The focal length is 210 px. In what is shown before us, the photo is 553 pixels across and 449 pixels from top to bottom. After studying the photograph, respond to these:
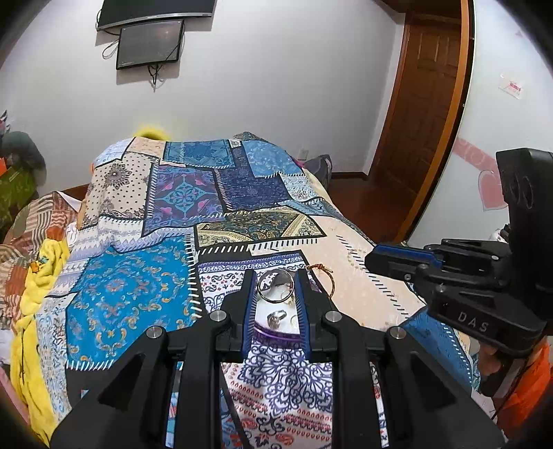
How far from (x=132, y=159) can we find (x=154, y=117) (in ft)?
2.677

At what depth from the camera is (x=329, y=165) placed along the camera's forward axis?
1.618m

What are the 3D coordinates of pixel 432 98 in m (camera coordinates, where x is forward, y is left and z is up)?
(1.195, -1.306, 1.047)

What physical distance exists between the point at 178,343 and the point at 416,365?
0.288 feet

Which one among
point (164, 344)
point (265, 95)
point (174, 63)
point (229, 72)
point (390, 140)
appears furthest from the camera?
point (390, 140)

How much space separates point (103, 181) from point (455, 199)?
1.466 meters

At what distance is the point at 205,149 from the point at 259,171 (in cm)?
24.9

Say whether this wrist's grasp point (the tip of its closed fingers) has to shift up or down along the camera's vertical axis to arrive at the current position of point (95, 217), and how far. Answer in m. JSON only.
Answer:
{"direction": "up", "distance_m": 0.047}

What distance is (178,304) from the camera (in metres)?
0.235

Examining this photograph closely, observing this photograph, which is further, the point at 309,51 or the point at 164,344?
the point at 309,51

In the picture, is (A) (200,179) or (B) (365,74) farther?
(B) (365,74)

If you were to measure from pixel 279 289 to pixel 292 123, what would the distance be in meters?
1.529

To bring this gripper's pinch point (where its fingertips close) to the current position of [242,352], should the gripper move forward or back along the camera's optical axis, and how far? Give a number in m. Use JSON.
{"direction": "back", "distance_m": 0.064}

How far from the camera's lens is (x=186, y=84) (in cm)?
102.4

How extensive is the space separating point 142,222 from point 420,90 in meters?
2.135

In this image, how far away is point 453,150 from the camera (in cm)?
80.1

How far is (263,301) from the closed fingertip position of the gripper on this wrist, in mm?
122

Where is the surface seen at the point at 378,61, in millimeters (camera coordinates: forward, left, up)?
(1376, -945, 1494)

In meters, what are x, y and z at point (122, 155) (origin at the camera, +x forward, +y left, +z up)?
(0.487, 0.459, 0.198)

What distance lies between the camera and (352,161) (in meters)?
2.052

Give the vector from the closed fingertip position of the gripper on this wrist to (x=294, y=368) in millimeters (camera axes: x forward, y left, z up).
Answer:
(60, -19, -124)

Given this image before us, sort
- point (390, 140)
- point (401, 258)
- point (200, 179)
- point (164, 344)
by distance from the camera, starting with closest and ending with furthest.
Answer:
point (164, 344) → point (401, 258) → point (200, 179) → point (390, 140)

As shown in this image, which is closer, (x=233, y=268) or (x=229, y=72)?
(x=233, y=268)

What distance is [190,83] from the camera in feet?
3.390

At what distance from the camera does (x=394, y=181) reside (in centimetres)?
178.5

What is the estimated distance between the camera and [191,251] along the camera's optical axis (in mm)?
313

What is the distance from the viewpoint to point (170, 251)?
13.00 inches
